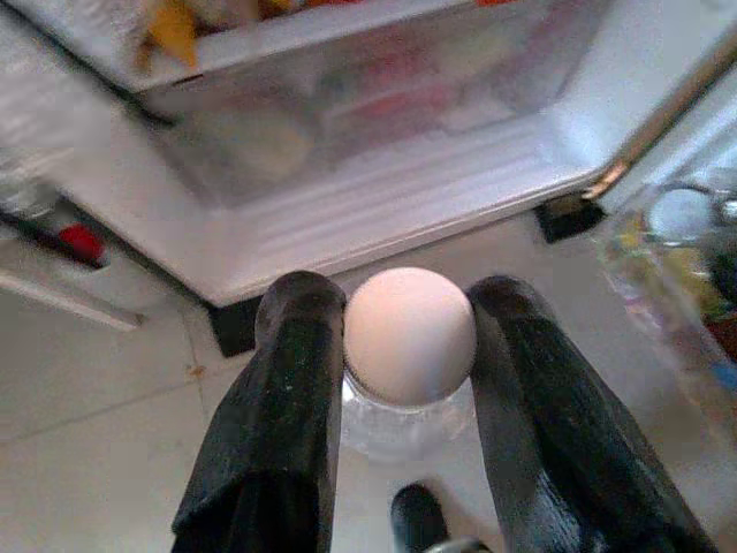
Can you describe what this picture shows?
Two black gripper fingers hold a pale object above a tiled floor, in front of what looks like an open fridge.
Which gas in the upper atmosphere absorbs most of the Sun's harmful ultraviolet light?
Ozone
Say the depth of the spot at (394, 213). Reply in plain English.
That's 64.9 centimetres.
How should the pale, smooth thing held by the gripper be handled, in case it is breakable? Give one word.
Gently
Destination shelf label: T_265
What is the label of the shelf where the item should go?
The item should go to the shelf labelled T_265.
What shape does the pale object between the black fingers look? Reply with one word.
Round
